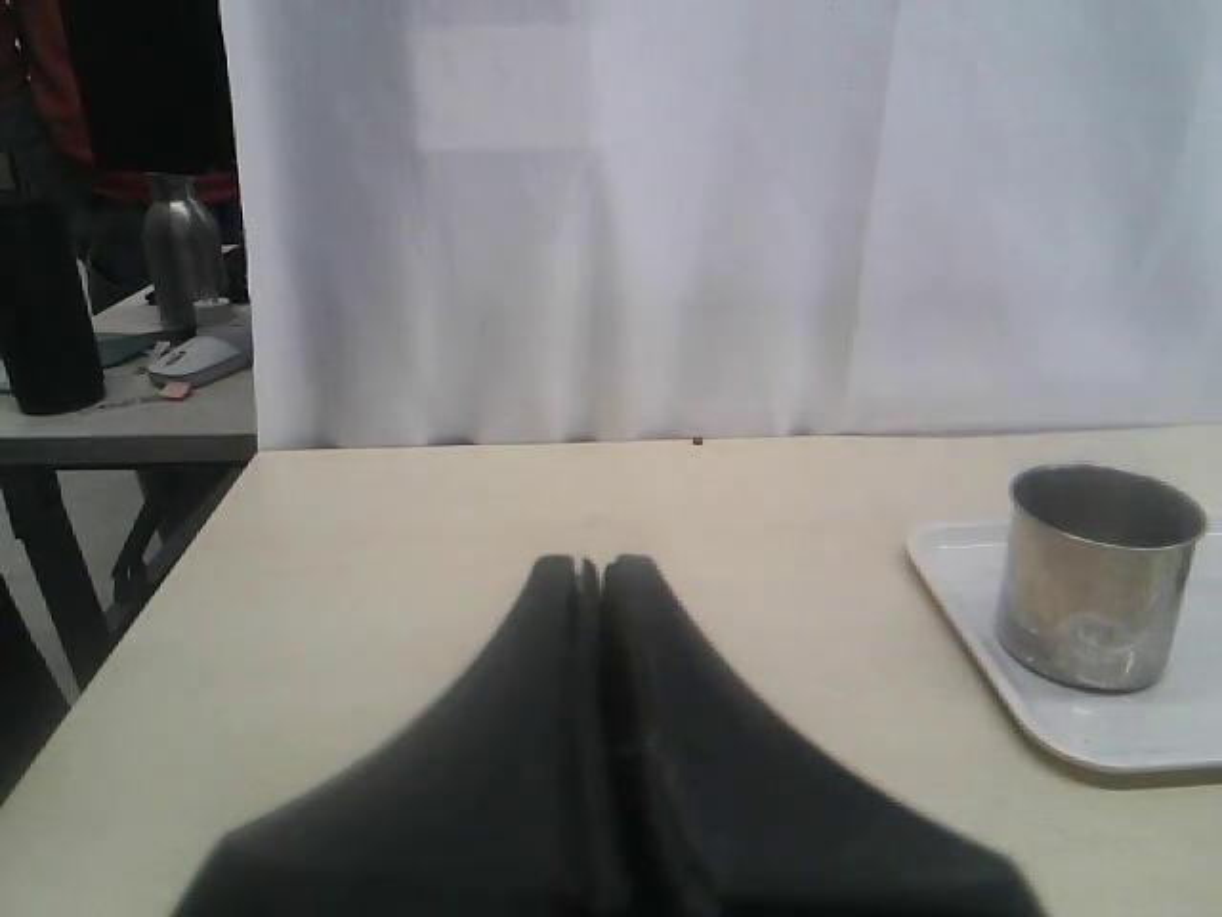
A ruler laid along the short shiny stainless-steel mug at pixel (1100, 612) would read about four inches.
The tray at pixel (1165, 726) and the dark bottle at pixel (48, 348) are thirty-five inches apart.
